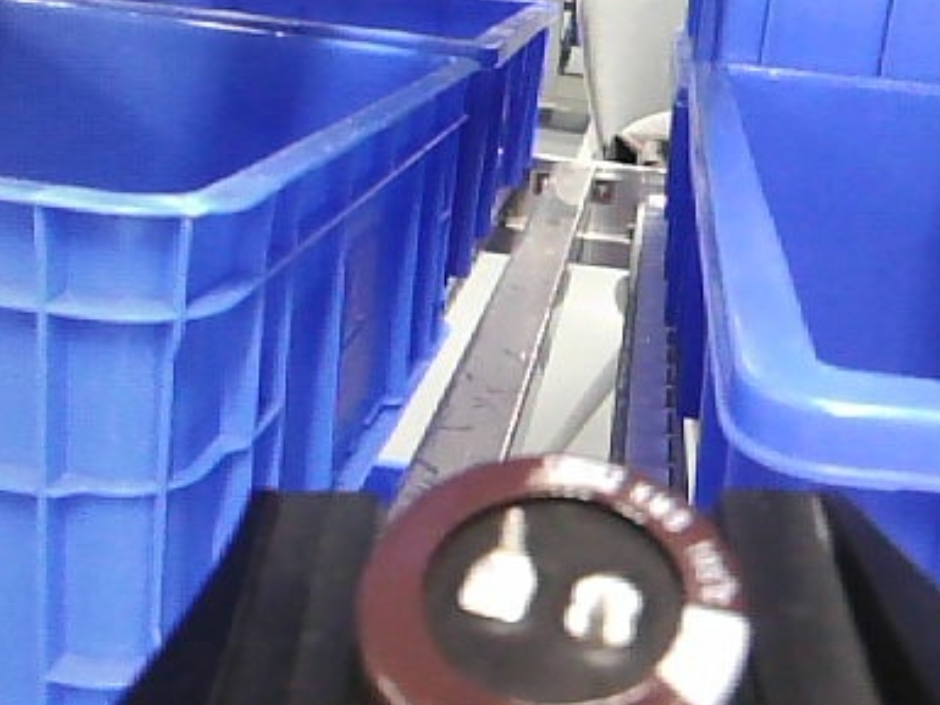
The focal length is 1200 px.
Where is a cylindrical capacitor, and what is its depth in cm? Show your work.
Position in the image: (557, 633)
Edge pixels: (365, 665), (741, 665)
Apparent size = 741 - 365 = 376 px
Real size ~ 2.6 cm
Distance = focal length * real size / apparent size = 1200 * 2.6 / 376 = 8.3 cm
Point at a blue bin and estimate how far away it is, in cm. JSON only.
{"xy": [135, 301], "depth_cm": 30.7}
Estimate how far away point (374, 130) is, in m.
0.44
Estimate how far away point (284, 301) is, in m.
0.38
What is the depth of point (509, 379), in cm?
62.9
